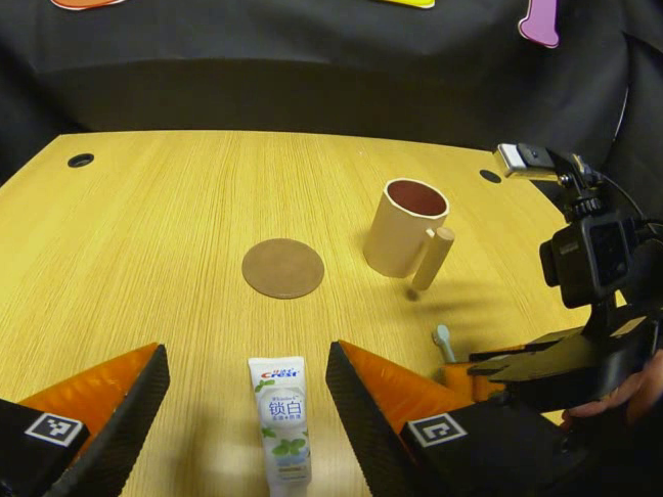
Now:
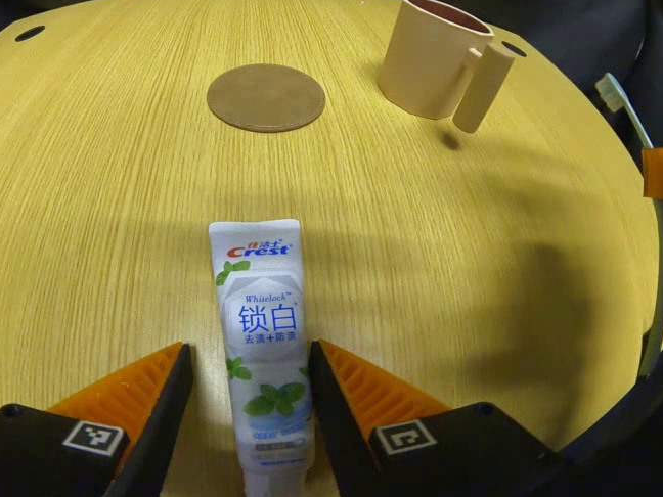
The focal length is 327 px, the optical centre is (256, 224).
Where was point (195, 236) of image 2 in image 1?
[240, 368]
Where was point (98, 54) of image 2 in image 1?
[152, 208]
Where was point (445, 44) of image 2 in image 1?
[411, 227]
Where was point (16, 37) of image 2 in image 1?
[68, 161]
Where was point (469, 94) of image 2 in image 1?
[424, 262]
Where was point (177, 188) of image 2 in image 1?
[227, 336]
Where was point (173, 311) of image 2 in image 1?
[226, 408]
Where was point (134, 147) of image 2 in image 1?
[194, 303]
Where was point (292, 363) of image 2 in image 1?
[298, 429]
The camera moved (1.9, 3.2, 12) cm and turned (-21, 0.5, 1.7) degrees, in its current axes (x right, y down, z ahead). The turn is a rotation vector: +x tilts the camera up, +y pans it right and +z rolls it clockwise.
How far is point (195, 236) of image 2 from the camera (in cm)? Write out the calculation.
Match in image 1: (240, 368)
Lens distortion: too large to triangulate
Estimated depth: about 17.3 cm
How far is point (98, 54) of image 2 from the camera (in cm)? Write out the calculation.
Match in image 1: (152, 208)
Lens distortion: too large to triangulate
Estimated depth: about 27.8 cm
